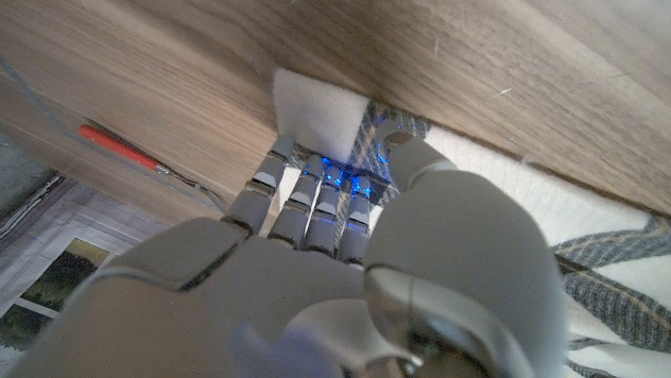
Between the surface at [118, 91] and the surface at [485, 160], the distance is 31.8 centimeters.
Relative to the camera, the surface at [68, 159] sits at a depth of 45.6 centimeters.
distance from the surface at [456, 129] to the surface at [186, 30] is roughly 17.6 centimeters
